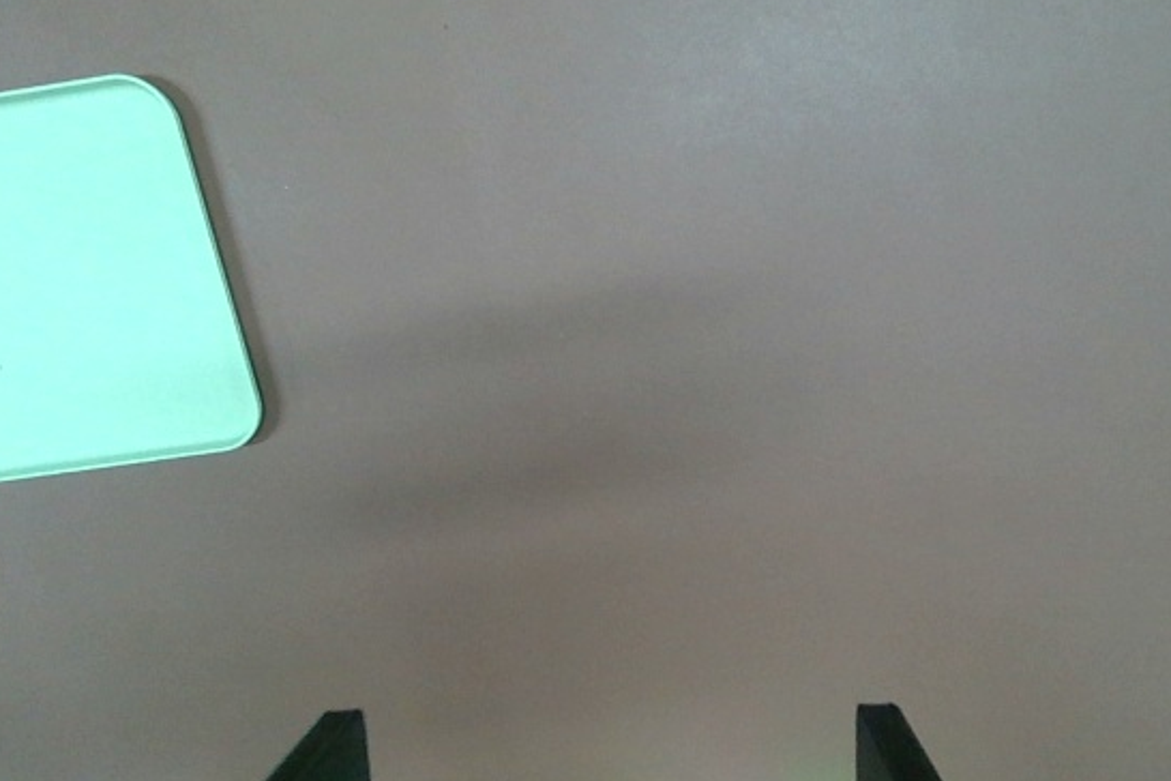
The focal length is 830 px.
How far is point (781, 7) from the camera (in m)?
0.534
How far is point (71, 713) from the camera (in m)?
0.700
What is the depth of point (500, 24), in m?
0.541
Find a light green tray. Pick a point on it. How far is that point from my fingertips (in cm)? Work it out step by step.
Where the fingertips would meet: pixel (613, 717), depth: about 16.4 cm
Light green tray: pixel (112, 357), depth: about 60.5 cm
Ahead = object depth - fingertip depth = 60.5 - 16.4 = 44.1 cm
Right of the fingertips: about -39.8 cm
Down from the fingertips: about -10.3 cm
Distance = sqrt(ahead^2 + right^2 + down^2) = sqrt(44.1^2 + (-39.8)^2 + (-10.3)^2) = 60.3 cm
